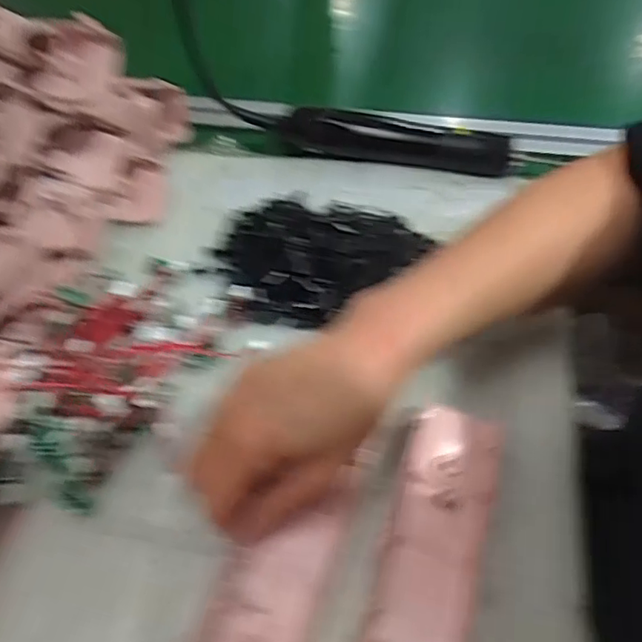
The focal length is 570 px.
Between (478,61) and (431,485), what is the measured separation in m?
1.30

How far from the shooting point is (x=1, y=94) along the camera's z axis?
1.150ft

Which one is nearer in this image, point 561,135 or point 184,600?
point 184,600

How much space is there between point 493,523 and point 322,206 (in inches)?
10.62

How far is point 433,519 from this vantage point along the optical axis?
319 mm

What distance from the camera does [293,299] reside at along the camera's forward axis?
402mm

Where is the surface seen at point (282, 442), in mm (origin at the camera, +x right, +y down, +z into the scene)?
(-18, 55, 260)

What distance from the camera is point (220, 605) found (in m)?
0.30

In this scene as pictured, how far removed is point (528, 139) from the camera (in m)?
0.51

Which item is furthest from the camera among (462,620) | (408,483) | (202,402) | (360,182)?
(360,182)

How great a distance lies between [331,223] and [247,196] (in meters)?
0.09

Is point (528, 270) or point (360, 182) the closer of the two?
point (528, 270)

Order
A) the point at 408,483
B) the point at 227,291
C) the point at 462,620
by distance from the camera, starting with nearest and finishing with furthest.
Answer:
the point at 462,620 < the point at 408,483 < the point at 227,291

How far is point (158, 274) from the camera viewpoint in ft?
1.41

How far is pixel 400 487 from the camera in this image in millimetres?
328

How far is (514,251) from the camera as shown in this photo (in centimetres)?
31.5

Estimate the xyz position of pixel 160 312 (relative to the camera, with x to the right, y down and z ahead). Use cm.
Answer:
(-11.0, -0.6, 39.0)

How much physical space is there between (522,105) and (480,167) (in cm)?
111.4

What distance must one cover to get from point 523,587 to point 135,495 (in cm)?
22.4

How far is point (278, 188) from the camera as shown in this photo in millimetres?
477

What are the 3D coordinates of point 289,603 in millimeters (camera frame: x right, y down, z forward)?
(-16, 146, 295)

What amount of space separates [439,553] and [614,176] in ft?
0.74

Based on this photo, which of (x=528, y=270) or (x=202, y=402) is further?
(x=202, y=402)
